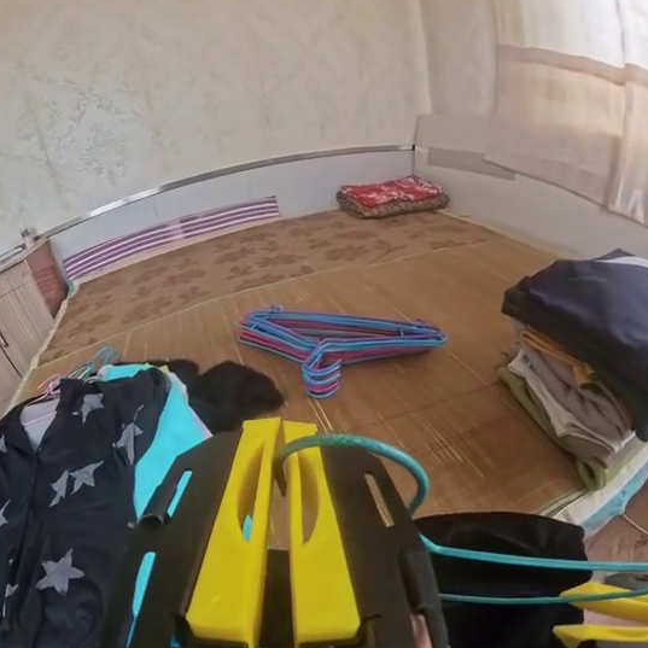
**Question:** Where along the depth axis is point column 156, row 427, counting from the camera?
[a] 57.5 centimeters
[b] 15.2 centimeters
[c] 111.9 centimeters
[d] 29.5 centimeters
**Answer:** [a] 57.5 centimeters

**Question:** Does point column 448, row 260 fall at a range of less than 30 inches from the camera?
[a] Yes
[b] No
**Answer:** [b] No

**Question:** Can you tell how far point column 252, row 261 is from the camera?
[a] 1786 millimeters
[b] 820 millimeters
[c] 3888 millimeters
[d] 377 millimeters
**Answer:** [a] 1786 millimeters

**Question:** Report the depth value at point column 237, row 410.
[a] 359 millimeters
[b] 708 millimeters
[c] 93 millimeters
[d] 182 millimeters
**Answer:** [b] 708 millimeters

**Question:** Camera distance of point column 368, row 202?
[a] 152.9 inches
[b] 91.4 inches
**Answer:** [b] 91.4 inches

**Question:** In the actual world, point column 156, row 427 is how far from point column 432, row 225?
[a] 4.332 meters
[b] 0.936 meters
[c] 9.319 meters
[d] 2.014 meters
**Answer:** [d] 2.014 meters

